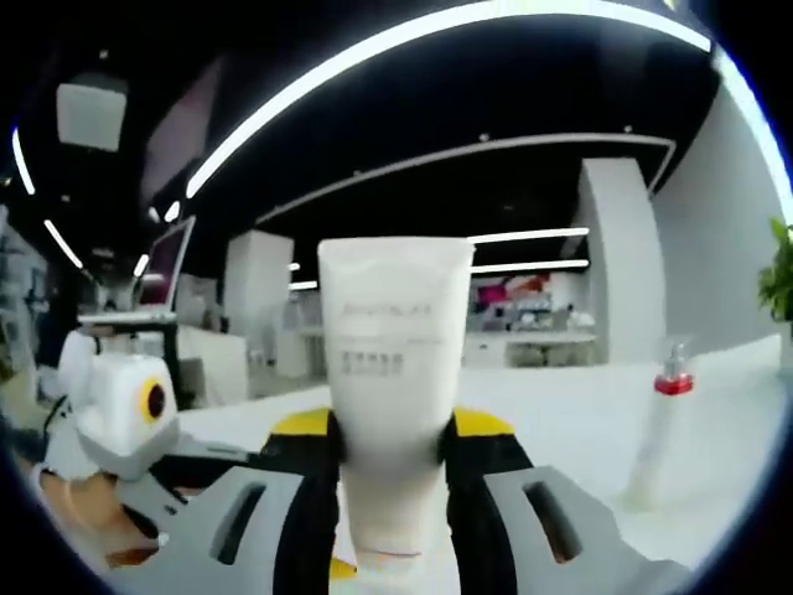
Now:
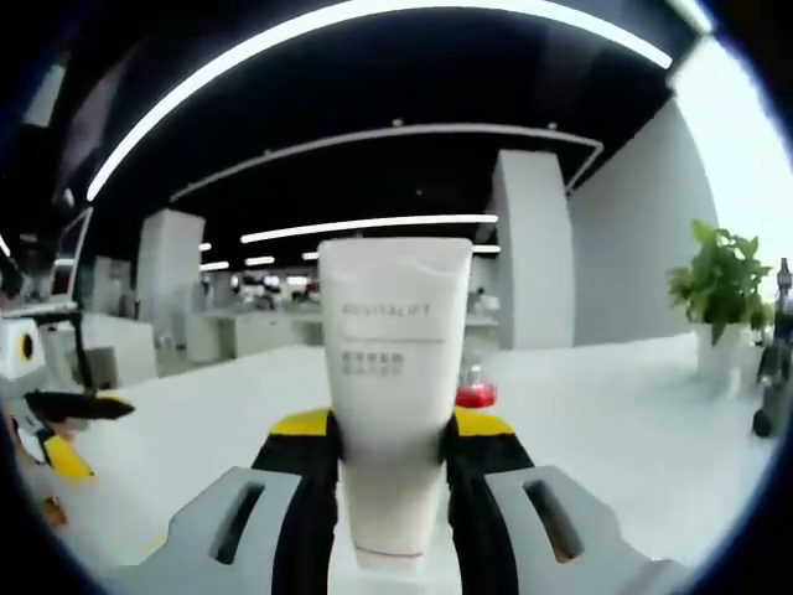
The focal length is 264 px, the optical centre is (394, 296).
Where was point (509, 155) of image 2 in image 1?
[593, 164]
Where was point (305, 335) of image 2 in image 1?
hidden
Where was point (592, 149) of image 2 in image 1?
[666, 148]
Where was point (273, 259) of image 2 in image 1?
hidden
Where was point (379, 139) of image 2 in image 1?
[469, 155]
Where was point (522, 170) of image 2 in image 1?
[606, 178]
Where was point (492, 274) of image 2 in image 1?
[581, 289]
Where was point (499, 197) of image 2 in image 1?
[587, 208]
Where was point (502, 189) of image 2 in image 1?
[589, 199]
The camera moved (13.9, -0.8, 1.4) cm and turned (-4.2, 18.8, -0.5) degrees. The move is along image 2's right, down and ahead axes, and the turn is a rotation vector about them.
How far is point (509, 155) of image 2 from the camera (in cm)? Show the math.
Same point in image 1: (593, 164)
Lens distortion: too large to triangulate
Depth ≈ 243.1 cm
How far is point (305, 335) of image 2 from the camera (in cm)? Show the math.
Same point in image 1: hidden, so can't triangulate
Depth ≈ 296.0 cm
